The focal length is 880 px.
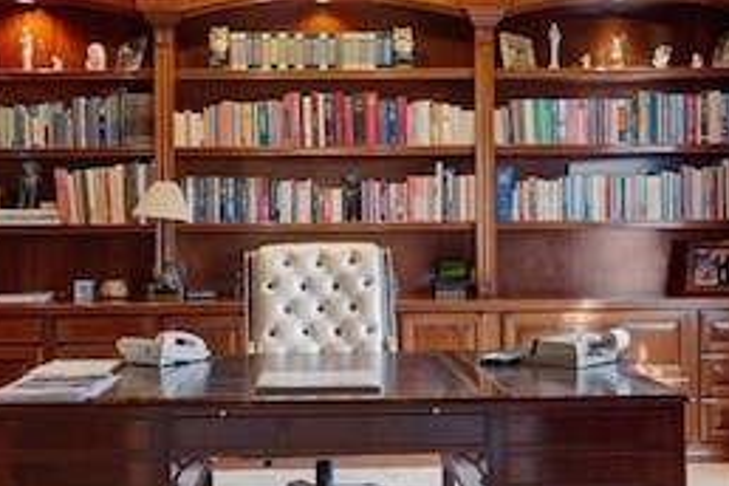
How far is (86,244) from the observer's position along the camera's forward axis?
16.0ft

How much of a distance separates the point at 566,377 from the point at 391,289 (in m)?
1.02

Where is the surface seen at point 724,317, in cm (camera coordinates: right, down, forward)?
(184, 38, 458)

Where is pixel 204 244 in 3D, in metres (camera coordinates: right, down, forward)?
(-0.90, 0.01, 4.94)

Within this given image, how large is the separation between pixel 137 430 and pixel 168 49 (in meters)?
2.94

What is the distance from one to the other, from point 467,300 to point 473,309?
0.09 meters

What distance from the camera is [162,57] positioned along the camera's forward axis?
464cm

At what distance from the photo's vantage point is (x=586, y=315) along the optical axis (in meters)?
4.51

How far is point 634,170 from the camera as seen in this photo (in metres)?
5.00

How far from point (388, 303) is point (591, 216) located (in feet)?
6.14

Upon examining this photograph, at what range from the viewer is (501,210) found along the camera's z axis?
4793mm

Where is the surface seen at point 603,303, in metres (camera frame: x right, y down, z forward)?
(1.20, 0.31, 4.50)

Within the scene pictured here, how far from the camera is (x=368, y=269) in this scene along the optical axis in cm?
335

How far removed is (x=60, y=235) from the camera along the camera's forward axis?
15.9ft

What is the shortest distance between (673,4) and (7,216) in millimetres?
3864

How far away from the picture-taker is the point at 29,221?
462 centimetres

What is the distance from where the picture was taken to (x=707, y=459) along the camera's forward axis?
4585 mm

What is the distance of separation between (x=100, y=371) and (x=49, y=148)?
2359 mm
